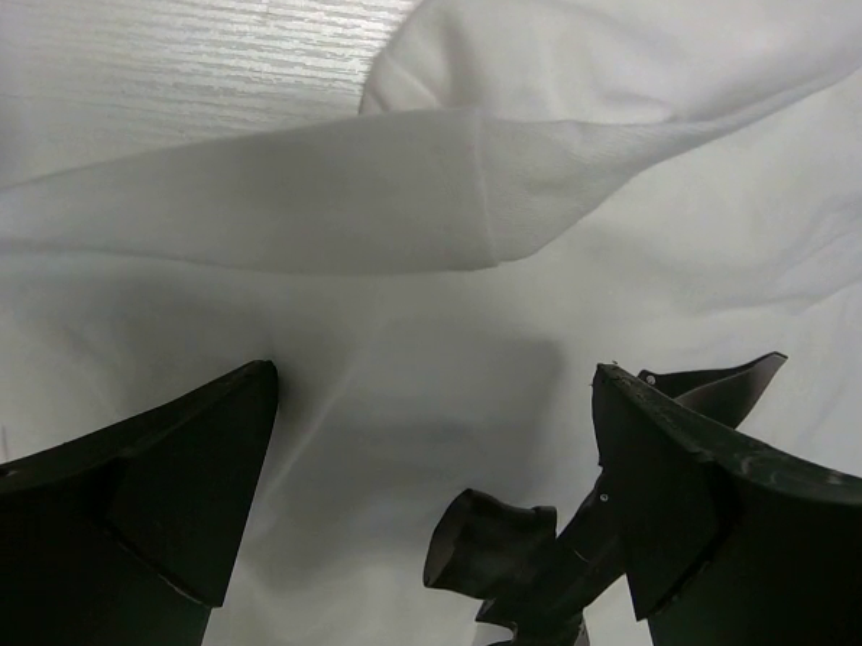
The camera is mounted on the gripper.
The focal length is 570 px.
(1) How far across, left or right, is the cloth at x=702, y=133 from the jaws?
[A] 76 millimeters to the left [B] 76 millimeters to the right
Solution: B
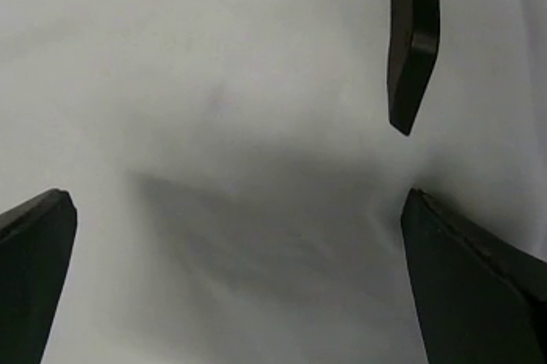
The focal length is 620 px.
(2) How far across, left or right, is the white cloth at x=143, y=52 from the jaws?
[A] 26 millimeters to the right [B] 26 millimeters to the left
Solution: B
